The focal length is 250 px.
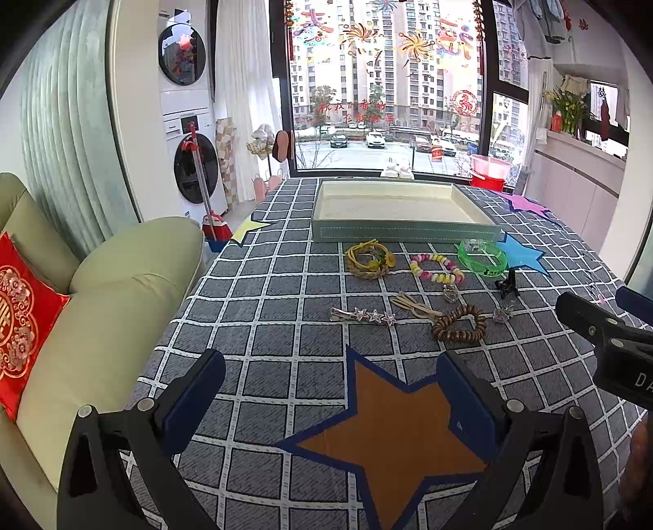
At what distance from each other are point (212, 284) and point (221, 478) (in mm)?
223

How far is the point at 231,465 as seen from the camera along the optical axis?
0.417 ft

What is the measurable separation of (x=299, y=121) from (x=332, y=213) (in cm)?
193.3

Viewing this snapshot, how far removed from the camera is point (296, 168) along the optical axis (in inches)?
84.10

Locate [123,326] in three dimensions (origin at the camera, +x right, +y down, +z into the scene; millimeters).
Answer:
(-365, 85, 329)

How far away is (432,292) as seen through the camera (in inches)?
10.20

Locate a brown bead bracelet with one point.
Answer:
(459,324)

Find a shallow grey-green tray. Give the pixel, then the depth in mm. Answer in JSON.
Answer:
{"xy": [404, 235], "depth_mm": 334}

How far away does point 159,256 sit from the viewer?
0.498 meters

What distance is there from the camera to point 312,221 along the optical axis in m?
0.330

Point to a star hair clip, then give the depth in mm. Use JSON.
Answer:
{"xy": [363, 315], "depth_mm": 229}

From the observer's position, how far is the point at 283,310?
9.72 inches

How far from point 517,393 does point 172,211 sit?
1.217 m

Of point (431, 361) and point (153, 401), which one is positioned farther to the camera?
point (431, 361)

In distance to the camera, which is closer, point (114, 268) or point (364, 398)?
point (364, 398)

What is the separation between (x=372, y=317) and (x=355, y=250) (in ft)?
0.372

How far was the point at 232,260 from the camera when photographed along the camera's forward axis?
1.077 ft

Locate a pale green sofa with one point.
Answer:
(106, 294)

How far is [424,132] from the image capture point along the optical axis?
180.5 centimetres

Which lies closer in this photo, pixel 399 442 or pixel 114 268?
pixel 399 442

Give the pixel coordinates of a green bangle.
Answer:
(483,257)

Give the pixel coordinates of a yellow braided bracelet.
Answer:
(369, 260)

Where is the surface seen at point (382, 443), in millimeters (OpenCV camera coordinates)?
(36, 111, 140)
